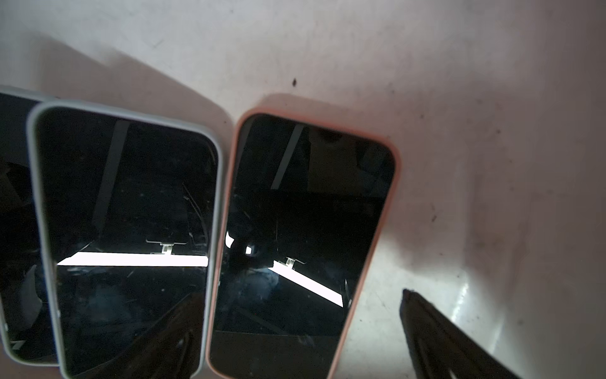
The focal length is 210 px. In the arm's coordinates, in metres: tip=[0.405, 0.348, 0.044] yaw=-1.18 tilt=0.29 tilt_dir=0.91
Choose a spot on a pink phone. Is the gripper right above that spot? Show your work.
Pink phone: at (305, 213)
Going straight down, the gripper lands at: (306, 275)
Offset right in the image ≈ -0.001 m
Offset up in the image ≈ 0.034 m
Image right, in the arm's axes = (cos(yaw), sin(yaw)) = (cos(-1.18), sin(-1.18)) = (0.381, -0.925)
Image up, in the arm's axes = (-sin(yaw), cos(yaw)) = (0.925, 0.381)
Move = offset right × image right + offset up × image up = -0.001 × (0.381, -0.925) + 0.034 × (0.925, 0.381) = (0.031, 0.014) m
Goal = tip + move = (0.405, 0.348) + (0.031, 0.014) = (0.436, 0.362) m
Distance to move = √(0.031² + 0.014²) = 0.034 m
Lined up (within 0.02 m)? 0.034 ≥ 0.02, so no
